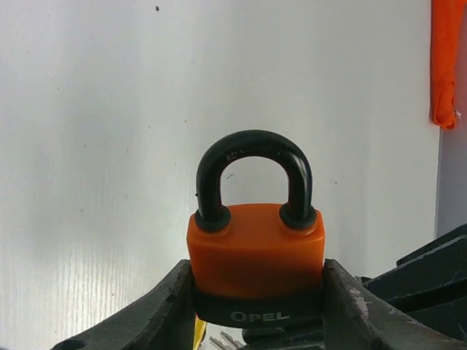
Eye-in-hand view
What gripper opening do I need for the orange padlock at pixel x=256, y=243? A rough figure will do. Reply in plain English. Somewhere near 4 cm.
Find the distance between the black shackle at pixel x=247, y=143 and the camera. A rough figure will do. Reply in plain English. The depth is 10 cm.
